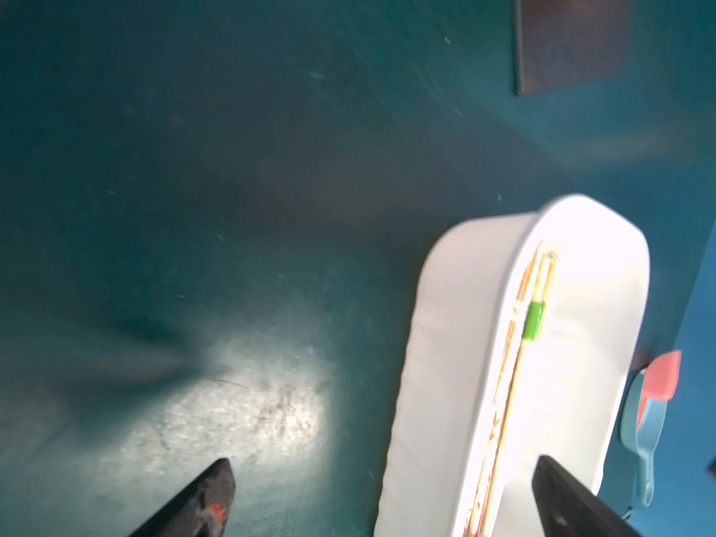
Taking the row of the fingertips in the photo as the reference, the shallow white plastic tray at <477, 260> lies above it.
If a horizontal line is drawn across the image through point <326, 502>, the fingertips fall above it.
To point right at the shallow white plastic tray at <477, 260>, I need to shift 3.9 centimetres right and 3.8 centimetres up.
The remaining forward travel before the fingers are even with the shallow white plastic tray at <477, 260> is 5.4 centimetres.
